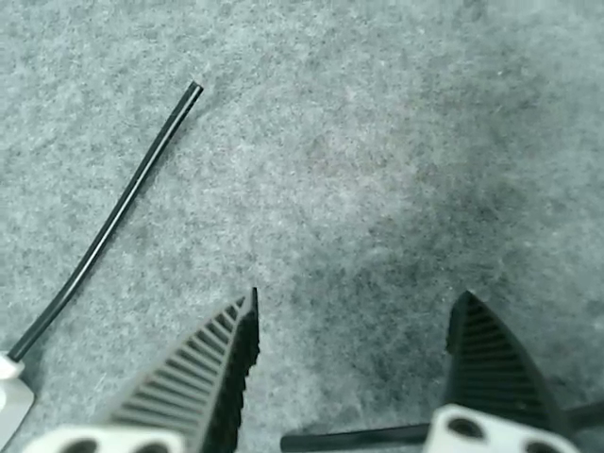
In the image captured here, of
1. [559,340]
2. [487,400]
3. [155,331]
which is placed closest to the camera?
[487,400]

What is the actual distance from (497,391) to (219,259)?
10.3cm

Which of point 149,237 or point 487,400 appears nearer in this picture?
point 487,400

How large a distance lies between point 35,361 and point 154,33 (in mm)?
142

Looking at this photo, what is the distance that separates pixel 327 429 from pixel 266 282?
5.3cm

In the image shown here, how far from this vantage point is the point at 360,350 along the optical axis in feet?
0.469

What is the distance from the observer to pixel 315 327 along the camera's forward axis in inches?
5.70

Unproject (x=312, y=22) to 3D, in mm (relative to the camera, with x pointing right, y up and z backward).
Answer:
(5, 79, -162)

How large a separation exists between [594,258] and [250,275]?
110 mm

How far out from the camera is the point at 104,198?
0.171 metres

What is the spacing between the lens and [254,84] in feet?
0.548

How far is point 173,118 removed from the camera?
165 millimetres

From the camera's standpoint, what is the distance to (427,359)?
13.8cm

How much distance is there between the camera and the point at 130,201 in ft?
0.551

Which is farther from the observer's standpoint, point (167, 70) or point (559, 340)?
point (167, 70)

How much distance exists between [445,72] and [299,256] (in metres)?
0.083

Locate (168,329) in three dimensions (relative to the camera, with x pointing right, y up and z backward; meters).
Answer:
(-0.048, -0.037, -0.156)

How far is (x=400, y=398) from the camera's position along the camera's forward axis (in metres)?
0.136

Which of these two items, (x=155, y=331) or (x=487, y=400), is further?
(x=155, y=331)

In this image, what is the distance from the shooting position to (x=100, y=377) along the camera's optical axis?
0.159 metres

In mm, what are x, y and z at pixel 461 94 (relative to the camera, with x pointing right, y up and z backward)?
(56, 47, -149)

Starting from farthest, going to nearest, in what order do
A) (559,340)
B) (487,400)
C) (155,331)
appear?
1. (155,331)
2. (559,340)
3. (487,400)

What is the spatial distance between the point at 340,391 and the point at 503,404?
6.7 centimetres
